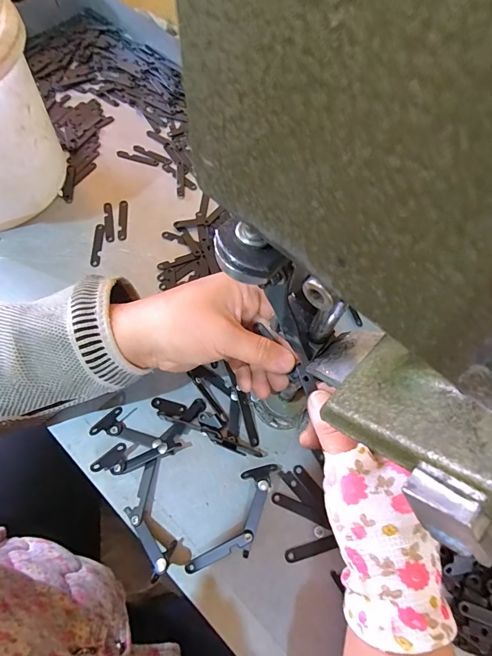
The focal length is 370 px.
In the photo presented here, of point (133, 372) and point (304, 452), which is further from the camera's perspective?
point (304, 452)

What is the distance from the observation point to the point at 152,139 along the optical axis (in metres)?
0.444

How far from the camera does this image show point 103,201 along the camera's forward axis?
0.403 meters

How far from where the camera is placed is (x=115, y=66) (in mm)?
494

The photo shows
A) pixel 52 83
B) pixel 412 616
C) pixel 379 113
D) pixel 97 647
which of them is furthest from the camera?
pixel 52 83

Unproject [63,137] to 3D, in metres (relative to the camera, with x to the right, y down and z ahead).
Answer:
(-0.218, -0.227, 0.439)

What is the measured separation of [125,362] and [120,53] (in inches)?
19.02

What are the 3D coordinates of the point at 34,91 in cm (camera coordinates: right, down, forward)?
(-19.3, -21.6, 33.6)

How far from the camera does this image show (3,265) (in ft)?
1.201

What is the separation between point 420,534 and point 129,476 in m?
0.207

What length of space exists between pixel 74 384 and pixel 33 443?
0.314 meters

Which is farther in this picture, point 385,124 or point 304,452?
point 304,452

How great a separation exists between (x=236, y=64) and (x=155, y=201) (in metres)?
0.368

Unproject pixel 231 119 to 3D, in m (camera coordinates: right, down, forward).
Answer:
(-0.003, -0.041, 0.073)

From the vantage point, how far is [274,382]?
26.4 cm

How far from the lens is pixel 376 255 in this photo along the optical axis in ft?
0.230

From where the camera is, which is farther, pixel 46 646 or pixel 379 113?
pixel 46 646

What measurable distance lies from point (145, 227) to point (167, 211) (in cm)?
3.1

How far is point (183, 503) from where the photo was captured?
281 millimetres

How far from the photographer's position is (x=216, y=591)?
259 mm

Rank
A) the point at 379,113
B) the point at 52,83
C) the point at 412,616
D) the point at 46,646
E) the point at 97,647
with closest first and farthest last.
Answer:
the point at 379,113
the point at 412,616
the point at 46,646
the point at 97,647
the point at 52,83

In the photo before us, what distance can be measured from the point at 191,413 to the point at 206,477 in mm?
51

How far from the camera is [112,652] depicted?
0.938 feet
